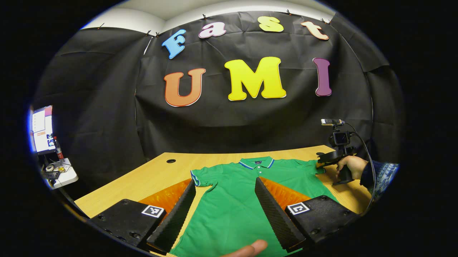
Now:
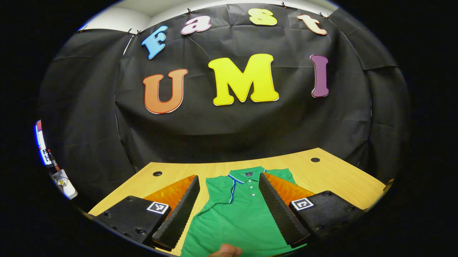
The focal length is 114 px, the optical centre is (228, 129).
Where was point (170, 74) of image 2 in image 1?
[190, 72]
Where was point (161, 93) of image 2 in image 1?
[181, 89]
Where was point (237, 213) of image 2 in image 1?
[246, 189]
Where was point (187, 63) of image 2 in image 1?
[205, 63]
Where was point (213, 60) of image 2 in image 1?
[228, 61]
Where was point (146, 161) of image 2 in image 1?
[159, 151]
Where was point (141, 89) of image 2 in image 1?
[162, 85]
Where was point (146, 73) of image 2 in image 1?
[167, 71]
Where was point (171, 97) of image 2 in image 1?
[190, 92]
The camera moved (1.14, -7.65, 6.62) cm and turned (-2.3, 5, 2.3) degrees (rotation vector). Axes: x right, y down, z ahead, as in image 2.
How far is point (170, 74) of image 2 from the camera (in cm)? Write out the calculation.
Match in image 1: (190, 72)
Lens distortion: too large to triangulate
Depth ≈ 52.4 cm
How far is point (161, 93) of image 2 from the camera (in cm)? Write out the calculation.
Match in image 1: (181, 89)
Lens distortion: too large to triangulate
Depth ≈ 54.9 cm
